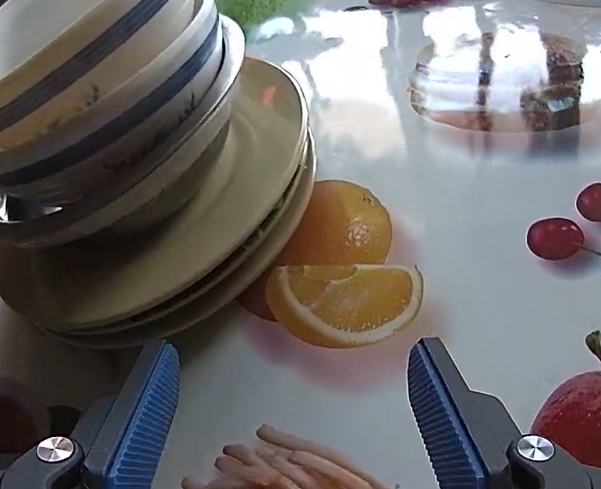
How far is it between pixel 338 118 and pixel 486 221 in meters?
0.090

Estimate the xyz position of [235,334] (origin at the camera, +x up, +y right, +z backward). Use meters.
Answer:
(-0.032, -0.023, -0.175)

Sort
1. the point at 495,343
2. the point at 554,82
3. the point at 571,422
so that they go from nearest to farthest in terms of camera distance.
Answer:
the point at 571,422 → the point at 495,343 → the point at 554,82

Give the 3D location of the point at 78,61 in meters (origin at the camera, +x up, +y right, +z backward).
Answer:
(0.048, -0.058, -0.118)

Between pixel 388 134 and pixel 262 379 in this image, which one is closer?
pixel 262 379

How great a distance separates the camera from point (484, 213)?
0.581ft

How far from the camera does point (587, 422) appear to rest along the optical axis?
123 millimetres

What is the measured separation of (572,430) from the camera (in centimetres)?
12.3

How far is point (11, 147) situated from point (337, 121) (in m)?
0.146

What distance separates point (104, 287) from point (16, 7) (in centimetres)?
13.2

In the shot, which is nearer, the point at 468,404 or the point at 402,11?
the point at 468,404

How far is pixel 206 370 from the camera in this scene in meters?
0.169

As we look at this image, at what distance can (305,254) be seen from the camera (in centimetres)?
18.8

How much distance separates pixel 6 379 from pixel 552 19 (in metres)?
0.331

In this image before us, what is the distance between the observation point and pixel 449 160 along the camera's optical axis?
196 millimetres

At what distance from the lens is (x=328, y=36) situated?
0.913 feet

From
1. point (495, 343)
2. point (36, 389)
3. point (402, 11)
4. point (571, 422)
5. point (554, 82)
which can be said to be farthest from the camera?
point (402, 11)

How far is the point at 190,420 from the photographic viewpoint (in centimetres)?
15.9

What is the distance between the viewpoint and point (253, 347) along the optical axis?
0.170m

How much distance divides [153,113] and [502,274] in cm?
12.3

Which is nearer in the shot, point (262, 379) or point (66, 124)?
point (66, 124)

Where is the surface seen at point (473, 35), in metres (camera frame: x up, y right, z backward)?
(0.112, 0.094, -0.246)

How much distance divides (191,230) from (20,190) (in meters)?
0.059
